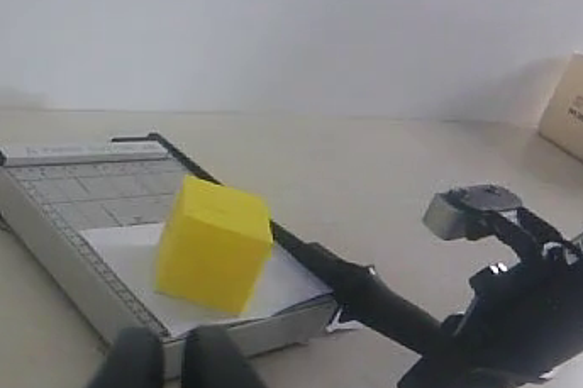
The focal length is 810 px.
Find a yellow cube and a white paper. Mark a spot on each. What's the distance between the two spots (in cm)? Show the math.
Yellow cube: pixel (214, 249), depth ≈ 51.6 cm
White paper: pixel (285, 285), depth ≈ 58.6 cm
Gap across the image ≈ 6.2 cm
Depth gap = 58.6 - 51.6 = 7.0 cm
Straight-line distance = √(gap across the image² + depth gap²) = √(6.2² + 7.0²) = 9.4 cm
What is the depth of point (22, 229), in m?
0.58
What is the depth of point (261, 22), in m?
0.91
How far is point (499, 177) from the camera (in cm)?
111.0
